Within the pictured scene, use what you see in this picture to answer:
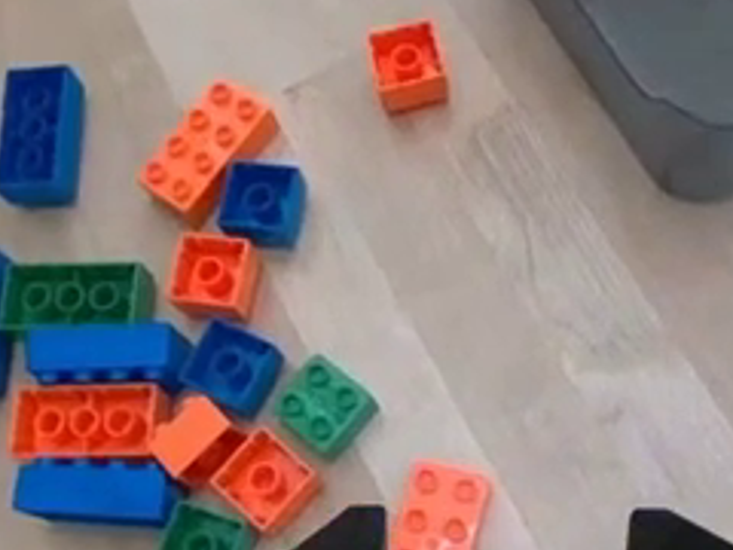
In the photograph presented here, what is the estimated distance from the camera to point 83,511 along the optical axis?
401 mm

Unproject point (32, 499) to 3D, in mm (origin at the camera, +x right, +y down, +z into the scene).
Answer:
(-137, 93, 408)

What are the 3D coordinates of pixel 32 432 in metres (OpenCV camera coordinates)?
(-0.144, 0.069, 0.433)

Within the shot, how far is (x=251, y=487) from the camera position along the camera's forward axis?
0.401 m

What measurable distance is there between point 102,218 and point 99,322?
64 millimetres

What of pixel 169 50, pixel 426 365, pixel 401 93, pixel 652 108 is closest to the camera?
pixel 652 108

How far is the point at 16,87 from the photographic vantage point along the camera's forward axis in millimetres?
500

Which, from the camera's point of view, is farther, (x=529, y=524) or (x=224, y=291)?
(x=224, y=291)

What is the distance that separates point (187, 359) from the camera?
426mm

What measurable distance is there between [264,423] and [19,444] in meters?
0.105

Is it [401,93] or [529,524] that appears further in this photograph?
[401,93]

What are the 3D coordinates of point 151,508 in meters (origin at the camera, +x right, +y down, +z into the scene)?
(-0.086, 0.094, 0.396)

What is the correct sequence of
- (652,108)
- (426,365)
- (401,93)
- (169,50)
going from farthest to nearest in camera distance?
1. (169,50)
2. (401,93)
3. (426,365)
4. (652,108)

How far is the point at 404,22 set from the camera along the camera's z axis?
50.0 centimetres

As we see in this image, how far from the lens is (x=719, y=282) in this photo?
421 millimetres

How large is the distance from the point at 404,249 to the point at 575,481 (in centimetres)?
13.0

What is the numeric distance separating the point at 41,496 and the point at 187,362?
0.081m

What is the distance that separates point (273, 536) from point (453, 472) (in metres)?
0.082

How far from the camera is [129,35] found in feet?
1.727

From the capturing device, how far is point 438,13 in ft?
1.633

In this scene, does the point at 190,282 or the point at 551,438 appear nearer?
the point at 551,438

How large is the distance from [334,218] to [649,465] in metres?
0.181

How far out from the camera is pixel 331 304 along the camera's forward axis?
0.450 metres
